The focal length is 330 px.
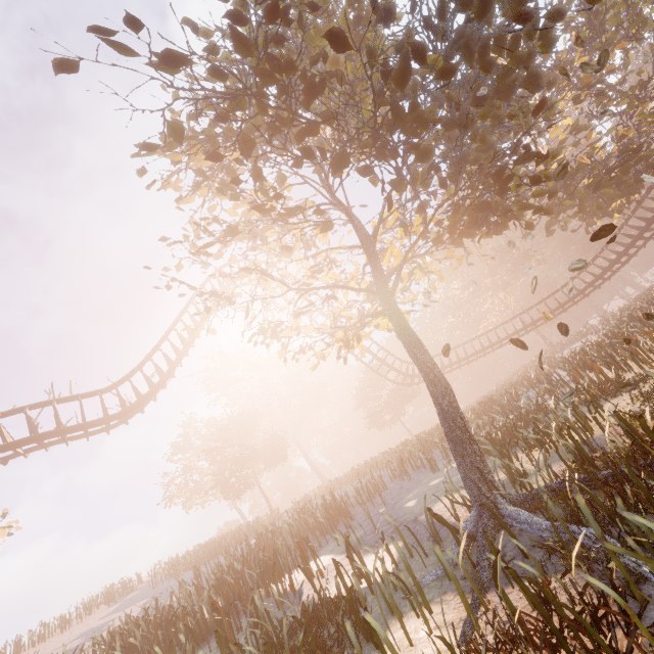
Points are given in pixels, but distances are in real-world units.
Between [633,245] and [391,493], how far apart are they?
27015 mm

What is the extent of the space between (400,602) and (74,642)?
22.9 meters

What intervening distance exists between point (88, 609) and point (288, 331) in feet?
105

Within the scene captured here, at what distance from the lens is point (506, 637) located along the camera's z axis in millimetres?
3348

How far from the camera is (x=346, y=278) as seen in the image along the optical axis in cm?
1215

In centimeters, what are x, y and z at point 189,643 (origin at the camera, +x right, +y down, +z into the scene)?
(-307, 706, 730)

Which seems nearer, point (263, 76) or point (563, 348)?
point (263, 76)

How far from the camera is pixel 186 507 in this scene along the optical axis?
142ft

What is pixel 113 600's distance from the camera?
1063 inches

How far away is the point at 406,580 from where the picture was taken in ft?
15.3

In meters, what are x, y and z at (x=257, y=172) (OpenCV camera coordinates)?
(-1.42, -3.14, 6.62)

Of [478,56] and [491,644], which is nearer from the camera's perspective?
[491,644]

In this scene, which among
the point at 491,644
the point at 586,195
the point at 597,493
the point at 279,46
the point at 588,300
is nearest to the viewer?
the point at 491,644

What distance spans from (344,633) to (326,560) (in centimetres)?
505

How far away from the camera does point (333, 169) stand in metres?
6.35

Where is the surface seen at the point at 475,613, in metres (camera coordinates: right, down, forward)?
(1.92, 3.70, 4.23)

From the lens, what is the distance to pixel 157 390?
18.5 m

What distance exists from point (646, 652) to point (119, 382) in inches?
726

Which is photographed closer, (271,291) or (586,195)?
(271,291)

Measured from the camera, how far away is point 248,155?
646 cm

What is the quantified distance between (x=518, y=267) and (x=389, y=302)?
44975 millimetres

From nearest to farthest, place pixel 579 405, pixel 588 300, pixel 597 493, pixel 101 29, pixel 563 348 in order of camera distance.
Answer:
pixel 101 29
pixel 597 493
pixel 579 405
pixel 563 348
pixel 588 300

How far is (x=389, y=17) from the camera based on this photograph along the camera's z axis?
6.51m
